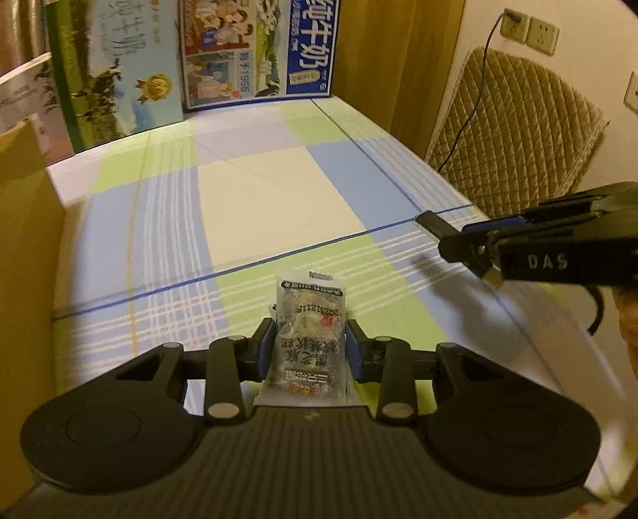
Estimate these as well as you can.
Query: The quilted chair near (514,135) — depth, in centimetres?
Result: Close to 57.2 cm.
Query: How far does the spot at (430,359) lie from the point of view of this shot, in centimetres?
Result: Its depth is about 9.2 cm.
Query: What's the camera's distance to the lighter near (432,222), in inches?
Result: Roughly 8.1 in.
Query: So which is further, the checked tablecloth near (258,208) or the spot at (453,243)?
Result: The farther one is the checked tablecloth near (258,208).
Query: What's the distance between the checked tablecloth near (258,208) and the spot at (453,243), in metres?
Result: Best guess: 0.191 m.
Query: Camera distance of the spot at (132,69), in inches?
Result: It's about 12.8 in away.
